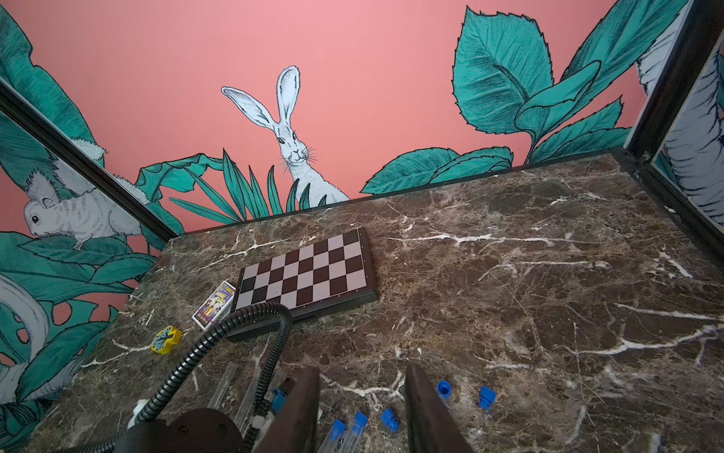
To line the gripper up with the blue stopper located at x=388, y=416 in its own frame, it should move 36 millimetres right and 238 millimetres down.
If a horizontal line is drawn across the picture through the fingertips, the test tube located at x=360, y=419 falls below it.
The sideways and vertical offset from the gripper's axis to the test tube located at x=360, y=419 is 1 millimetre right and 250 millimetres down.
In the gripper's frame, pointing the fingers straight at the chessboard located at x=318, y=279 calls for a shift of 76 millimetres left and 187 millimetres down.
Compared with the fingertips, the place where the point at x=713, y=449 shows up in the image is lower.
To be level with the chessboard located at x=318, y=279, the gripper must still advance 313 millimetres.
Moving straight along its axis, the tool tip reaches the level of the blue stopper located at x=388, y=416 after 122 millimetres.
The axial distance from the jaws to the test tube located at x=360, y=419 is 126 millimetres.
